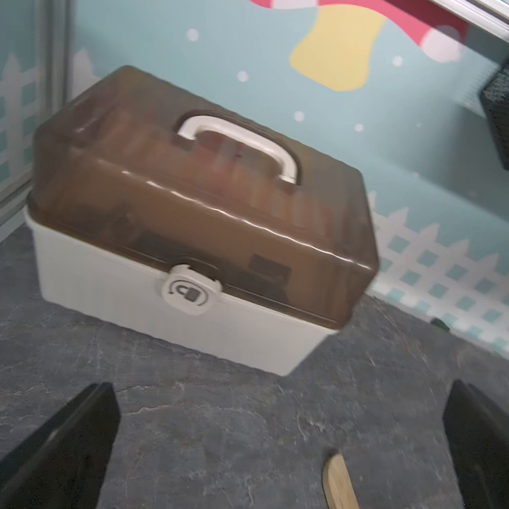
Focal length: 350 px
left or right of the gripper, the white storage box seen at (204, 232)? Left
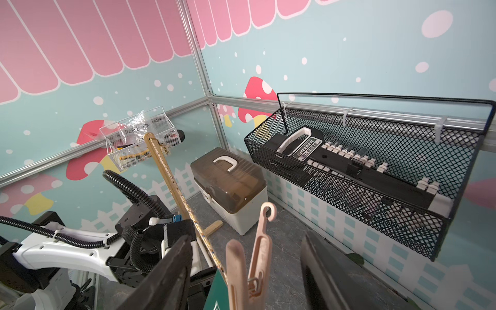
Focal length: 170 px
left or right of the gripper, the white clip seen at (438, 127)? Right
